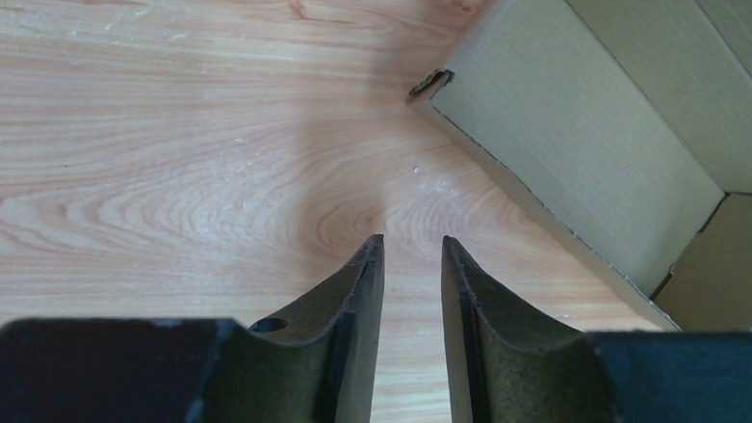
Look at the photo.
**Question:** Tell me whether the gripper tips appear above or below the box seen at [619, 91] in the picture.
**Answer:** The gripper tips appear below the box seen at [619, 91] in the picture.

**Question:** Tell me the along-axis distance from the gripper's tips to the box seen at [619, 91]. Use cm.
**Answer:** Looks like 9.9cm.

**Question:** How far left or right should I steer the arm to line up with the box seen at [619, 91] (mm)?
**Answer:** Probably 108mm to the right.

